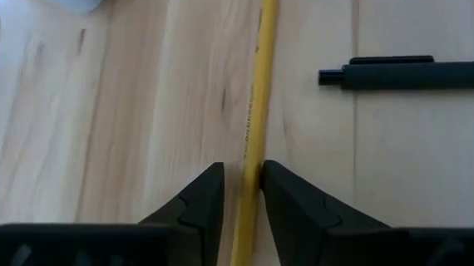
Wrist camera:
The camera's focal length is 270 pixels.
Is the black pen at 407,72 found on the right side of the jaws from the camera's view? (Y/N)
Y

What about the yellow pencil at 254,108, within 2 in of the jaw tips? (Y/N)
Y

